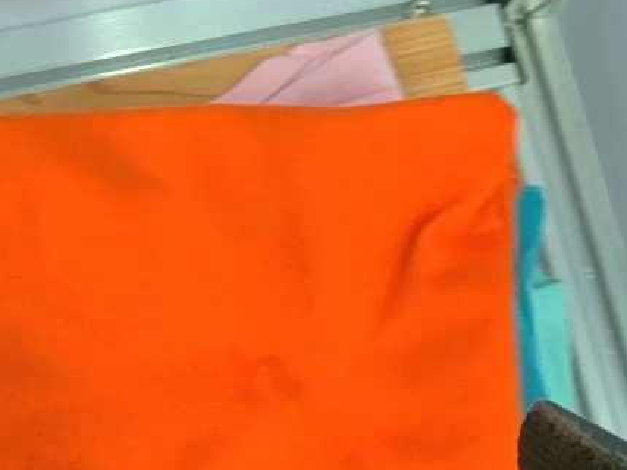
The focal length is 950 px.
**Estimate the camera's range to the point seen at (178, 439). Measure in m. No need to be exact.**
0.28

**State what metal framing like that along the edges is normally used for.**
Supporting or holding a structure together

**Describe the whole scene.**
A bright orange piece of fabric covers most of the view, lying over a wooden surface with pink fabric showing behind it and blue and teal material at its right side. Metal rails or frame pieces run along the top and right. A dark object, probably part of the gripper, shows in the bottom right corner.

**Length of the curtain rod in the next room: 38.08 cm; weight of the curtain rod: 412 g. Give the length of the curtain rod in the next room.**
38.08 cm

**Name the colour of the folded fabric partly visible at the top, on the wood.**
Pale pink

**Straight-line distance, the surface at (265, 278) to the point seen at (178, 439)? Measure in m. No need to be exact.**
0.06

